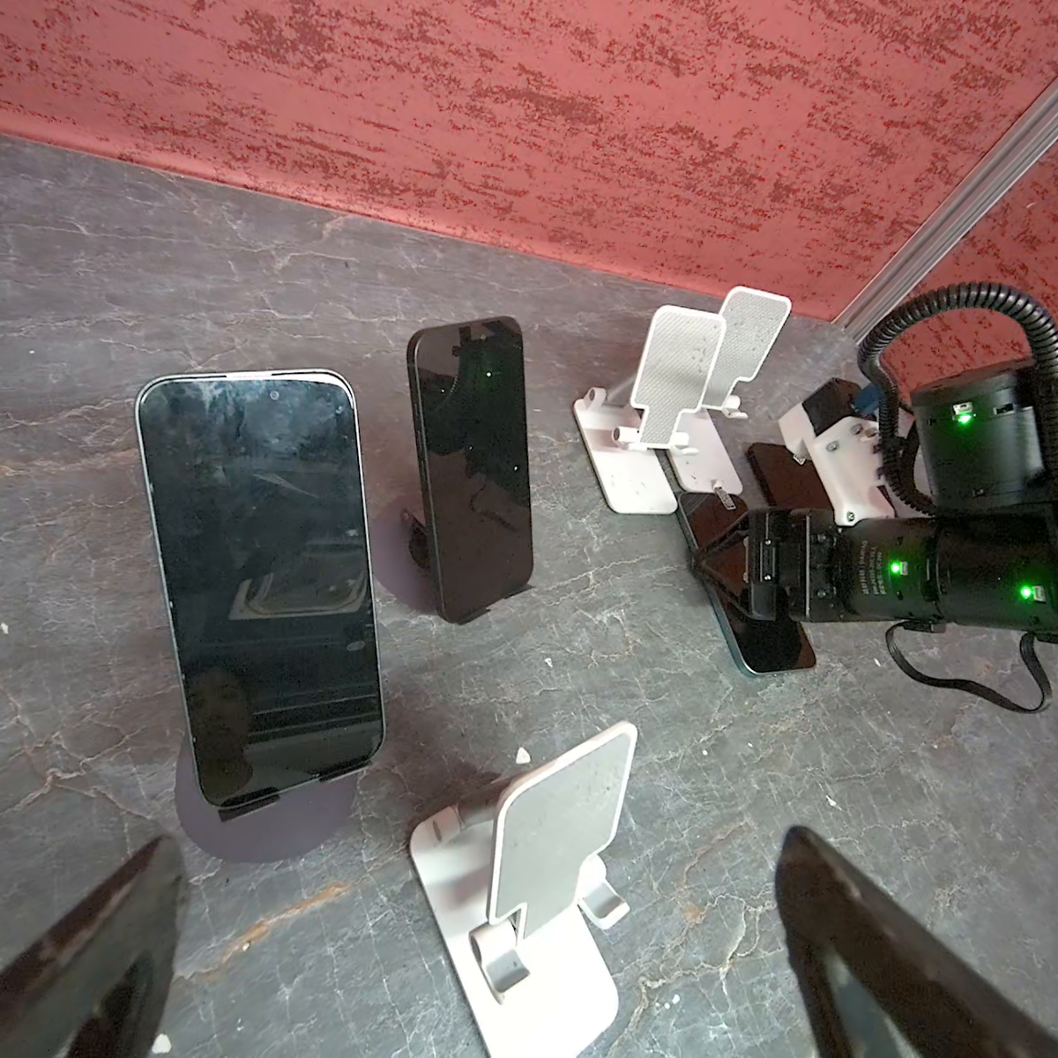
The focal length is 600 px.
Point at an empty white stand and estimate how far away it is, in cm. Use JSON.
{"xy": [547, 880], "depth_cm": 23.3}
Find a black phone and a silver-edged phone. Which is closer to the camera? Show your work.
Black phone: at (471, 468), depth ≈ 31.1 cm
Silver-edged phone: at (264, 587), depth ≈ 21.3 cm
Compare the depths: 21.3 < 31.1
Answer: silver-edged phone
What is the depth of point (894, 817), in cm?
39.9
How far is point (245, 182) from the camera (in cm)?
54.4
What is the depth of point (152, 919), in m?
0.085
